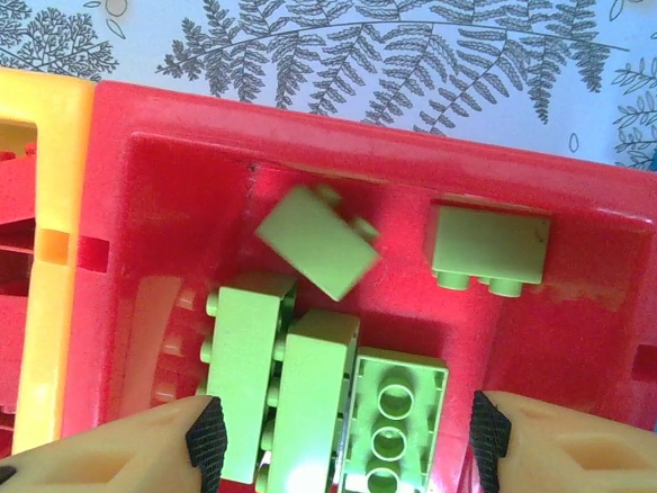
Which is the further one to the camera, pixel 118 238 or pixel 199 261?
pixel 199 261

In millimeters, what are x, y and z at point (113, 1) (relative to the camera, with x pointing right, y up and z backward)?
(-80, 91, -164)

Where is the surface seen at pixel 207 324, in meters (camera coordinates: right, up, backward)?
(-0.039, -0.025, -0.142)

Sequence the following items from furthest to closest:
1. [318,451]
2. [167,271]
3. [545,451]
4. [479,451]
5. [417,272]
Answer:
[417,272], [318,451], [167,271], [479,451], [545,451]

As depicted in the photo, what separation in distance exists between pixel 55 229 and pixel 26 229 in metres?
0.070

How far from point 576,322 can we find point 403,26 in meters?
0.112

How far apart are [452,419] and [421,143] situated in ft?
0.395

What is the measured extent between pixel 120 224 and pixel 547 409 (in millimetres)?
89

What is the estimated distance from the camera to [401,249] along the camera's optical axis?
157 mm

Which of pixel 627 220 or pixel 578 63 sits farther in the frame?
pixel 578 63

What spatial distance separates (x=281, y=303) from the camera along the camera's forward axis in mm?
136

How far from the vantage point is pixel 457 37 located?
15.0 centimetres

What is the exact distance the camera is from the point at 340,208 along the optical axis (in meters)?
0.157

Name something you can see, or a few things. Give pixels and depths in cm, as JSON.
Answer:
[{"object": "red bin", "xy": [371, 132], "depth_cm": 8.1}]

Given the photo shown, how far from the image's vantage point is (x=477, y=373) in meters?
0.159

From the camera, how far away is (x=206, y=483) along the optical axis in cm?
8.3

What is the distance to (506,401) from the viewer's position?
0.082 meters

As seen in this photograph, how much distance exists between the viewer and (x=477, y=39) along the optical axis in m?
0.149
